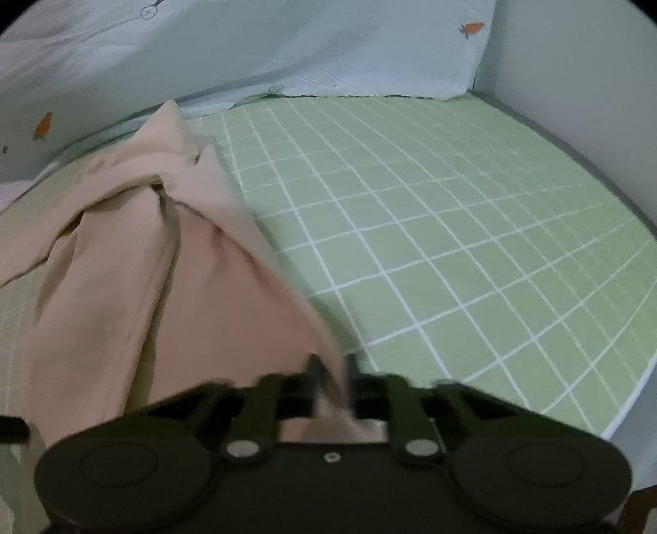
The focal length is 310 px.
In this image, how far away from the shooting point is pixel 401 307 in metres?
0.201

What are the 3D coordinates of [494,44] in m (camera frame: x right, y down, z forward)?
(0.389, -0.592, 0.498)

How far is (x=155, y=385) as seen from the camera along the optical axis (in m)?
0.145

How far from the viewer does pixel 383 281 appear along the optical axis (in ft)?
0.702

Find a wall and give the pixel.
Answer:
(575, 61)

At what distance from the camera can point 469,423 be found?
61mm

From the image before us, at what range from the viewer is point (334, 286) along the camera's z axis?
0.210 metres

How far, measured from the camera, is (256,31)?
0.362 meters

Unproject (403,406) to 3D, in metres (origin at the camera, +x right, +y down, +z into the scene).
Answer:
(0.018, 0.031, 0.074)

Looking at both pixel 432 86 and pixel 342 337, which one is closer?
pixel 342 337

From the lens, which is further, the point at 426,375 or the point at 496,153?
the point at 496,153

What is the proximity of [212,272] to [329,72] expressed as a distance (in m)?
0.484

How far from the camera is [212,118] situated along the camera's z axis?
42.0 cm

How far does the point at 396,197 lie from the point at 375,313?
13.3cm

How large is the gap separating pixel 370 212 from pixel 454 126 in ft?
0.961

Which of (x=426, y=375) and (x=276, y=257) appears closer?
(x=426, y=375)

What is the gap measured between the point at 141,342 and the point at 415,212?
0.239 meters

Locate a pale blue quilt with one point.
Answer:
[287,49]

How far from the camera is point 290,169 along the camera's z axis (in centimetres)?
30.6
